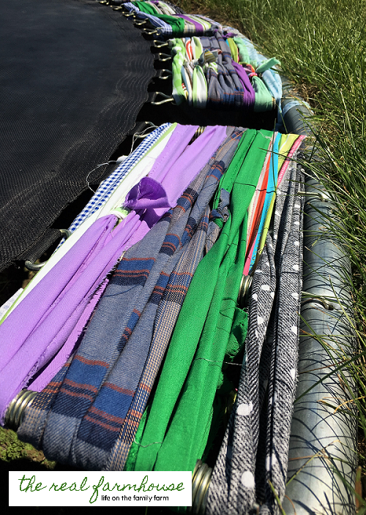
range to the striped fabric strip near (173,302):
0.384 m
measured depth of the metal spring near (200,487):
0.295 m
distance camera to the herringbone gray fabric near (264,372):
0.361 m
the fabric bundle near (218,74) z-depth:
0.790 m
